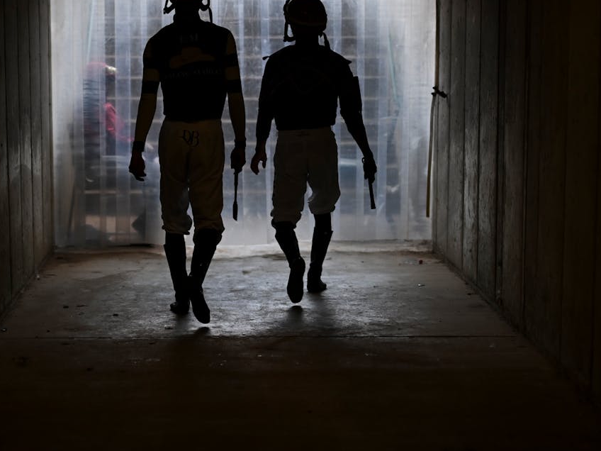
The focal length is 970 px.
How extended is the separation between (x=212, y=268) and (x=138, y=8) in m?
1.84

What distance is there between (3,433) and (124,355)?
0.93 metres

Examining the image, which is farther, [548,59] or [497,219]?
[497,219]

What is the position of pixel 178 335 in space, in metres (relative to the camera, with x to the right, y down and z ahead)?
(-0.53, 0.48, 4.21)

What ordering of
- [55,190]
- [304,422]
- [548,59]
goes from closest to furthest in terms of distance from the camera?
[304,422] → [548,59] → [55,190]

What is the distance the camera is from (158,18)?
6.37m

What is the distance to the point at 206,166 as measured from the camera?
4.39m

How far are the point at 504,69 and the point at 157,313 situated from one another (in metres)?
1.99

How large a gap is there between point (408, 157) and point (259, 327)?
2553mm

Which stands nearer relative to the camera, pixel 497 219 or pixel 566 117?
pixel 566 117

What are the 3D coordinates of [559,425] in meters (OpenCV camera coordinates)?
(0.82, 0.63, 3.13)

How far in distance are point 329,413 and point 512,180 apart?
165cm

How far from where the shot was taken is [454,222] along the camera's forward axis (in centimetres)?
578

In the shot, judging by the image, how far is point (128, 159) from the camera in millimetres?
6435

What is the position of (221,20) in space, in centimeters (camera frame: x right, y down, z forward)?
(-53, -138, 647)

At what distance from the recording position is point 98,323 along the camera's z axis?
442cm

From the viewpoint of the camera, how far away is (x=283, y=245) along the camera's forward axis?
4911mm

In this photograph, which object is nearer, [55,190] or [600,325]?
[600,325]

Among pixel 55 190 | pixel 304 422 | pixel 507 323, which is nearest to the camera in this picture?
pixel 304 422

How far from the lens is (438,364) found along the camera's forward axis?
3.83m

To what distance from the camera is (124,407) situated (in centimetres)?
326

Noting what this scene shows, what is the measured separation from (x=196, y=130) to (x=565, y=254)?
1.71 meters

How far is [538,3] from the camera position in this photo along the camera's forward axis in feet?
12.6
